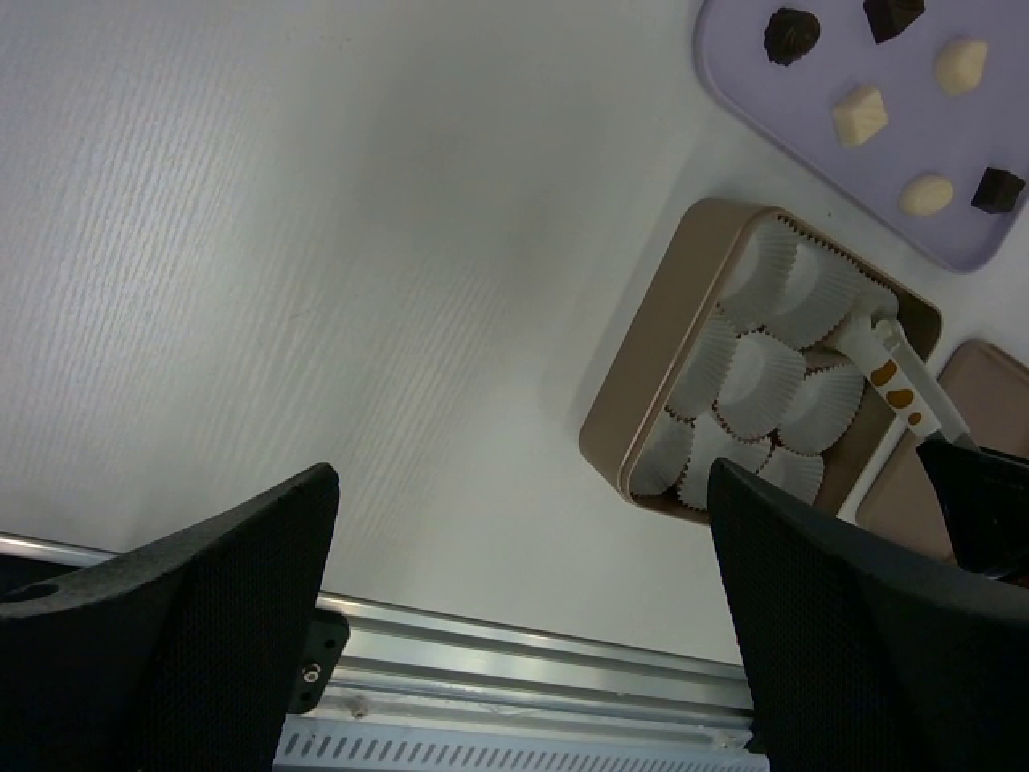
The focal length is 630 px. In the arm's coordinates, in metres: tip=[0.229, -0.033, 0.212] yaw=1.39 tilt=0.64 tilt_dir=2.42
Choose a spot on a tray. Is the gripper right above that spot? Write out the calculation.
Tray: at (944, 135)
Spot straight below the gripper: (381, 304)
Offset right in the picture ≈ 0.381 m
Offset up in the picture ≈ 0.088 m
Picture right, in the arm's axes = (cos(yaw), sin(yaw)) = (cos(1.39), sin(1.39)) = (0.180, 0.984)
Picture up, in the arm's axes = (-sin(yaw), cos(yaw)) = (-0.984, 0.180)
Move = offset right × picture right + offset up × picture up = 0.381 × (0.180, 0.984) + 0.088 × (-0.984, 0.180) = (-0.018, 0.391) m
New position = tip + move = (0.229, -0.033) + (-0.018, 0.391) = (0.211, 0.358) m
Length of the move = √((-0.018)² + 0.391²) = 0.391 m
Lined up (within 0.02 m)? 0.391 ≥ 0.02, so no
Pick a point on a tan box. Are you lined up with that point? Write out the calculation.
Tan box: at (716, 229)
Spot straight below the gripper: (381, 304)
Offset right in the picture ≈ 0.180 m
Offset up in the picture ≈ 0.035 m
Picture right, in the arm's axes = (cos(yaw), sin(yaw)) = (cos(1.39), sin(1.39)) = (0.180, 0.984)
Picture up, in the arm's axes = (-sin(yaw), cos(yaw)) = (-0.984, 0.180)
Move = offset right × picture right + offset up × picture up = 0.180 × (0.180, 0.984) + 0.035 × (-0.984, 0.180) = (-0.002, 0.183) m
New position = tip + move = (0.229, -0.033) + (-0.002, 0.183) = (0.227, 0.150) m
Length of the move = √((-0.002)² + 0.183²) = 0.183 m
Lined up (within 0.02 m)? 0.183 ≥ 0.02, so no
